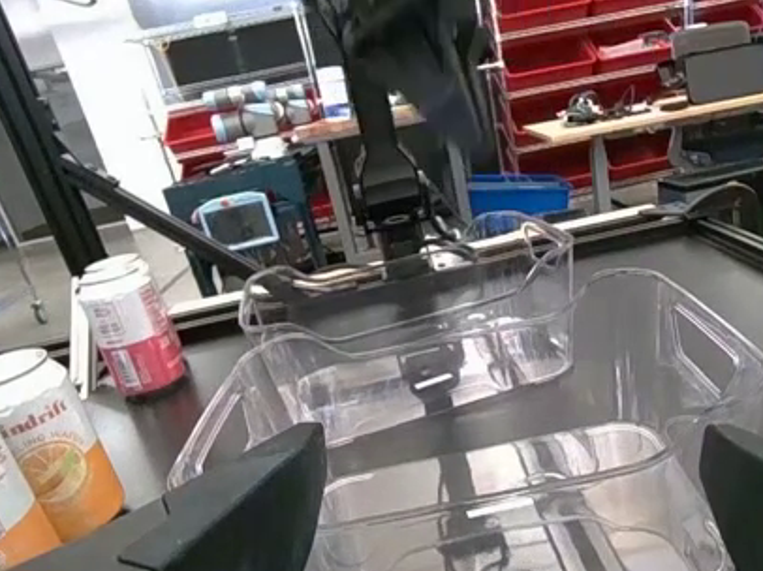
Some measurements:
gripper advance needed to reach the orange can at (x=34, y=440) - 0.222 meters
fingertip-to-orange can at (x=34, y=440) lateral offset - Left: 0.265 meters
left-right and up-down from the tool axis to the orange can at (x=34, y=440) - Left: 0.265 meters, down: 0.129 meters
